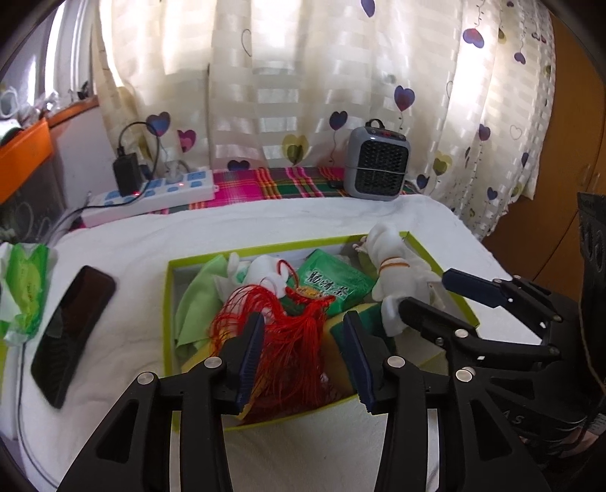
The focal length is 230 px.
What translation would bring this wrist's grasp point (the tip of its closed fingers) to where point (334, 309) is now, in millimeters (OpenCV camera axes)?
(25, 6, 46)

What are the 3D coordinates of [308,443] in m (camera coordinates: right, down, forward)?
(0.005, 0.135, 0.129)

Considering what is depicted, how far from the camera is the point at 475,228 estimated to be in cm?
75.7

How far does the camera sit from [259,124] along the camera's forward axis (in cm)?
38.2

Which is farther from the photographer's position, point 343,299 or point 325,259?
point 325,259

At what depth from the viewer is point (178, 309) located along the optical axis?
17.3 centimetres

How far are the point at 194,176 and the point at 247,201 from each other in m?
0.11

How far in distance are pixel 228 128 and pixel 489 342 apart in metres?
0.46

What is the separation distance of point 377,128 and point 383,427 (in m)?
0.41

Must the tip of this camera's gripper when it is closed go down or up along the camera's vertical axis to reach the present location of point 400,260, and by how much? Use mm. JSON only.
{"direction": "up", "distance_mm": 32}

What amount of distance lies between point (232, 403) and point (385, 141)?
39.6cm

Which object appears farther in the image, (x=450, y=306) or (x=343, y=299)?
(x=450, y=306)

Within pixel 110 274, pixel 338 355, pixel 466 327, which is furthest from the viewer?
pixel 110 274

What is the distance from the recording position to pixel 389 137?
33.5cm

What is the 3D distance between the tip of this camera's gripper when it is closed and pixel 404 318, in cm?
6.5

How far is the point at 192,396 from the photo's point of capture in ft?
0.19

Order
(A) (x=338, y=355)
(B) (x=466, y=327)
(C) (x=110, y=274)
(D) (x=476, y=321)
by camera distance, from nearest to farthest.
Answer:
(B) (x=466, y=327), (A) (x=338, y=355), (D) (x=476, y=321), (C) (x=110, y=274)

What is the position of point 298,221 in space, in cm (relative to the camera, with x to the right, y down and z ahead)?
(-0.5, -4.8, 31.9)

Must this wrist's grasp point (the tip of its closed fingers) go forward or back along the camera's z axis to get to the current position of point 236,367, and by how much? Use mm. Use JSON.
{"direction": "back", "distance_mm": 56}

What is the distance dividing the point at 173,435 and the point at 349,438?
0.13 m

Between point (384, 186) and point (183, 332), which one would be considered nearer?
point (183, 332)

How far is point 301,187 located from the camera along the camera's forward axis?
0.42 m

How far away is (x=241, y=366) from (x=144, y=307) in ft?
0.56

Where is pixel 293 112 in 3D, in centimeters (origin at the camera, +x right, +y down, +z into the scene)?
(-1.6, -27.7, 38.8)

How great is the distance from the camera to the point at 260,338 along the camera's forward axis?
10.4 cm

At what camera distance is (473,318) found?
186 mm

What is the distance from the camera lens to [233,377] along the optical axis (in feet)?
0.23
